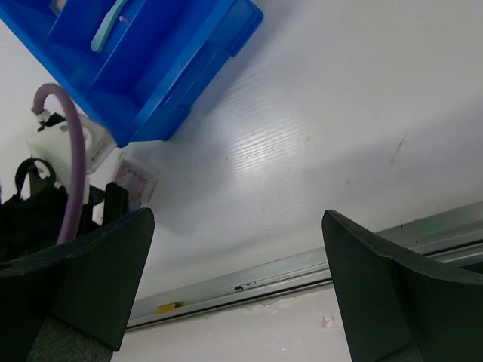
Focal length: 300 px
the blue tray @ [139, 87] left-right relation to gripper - left
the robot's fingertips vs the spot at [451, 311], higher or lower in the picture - higher
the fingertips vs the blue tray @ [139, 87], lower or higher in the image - lower
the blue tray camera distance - 0.374 m
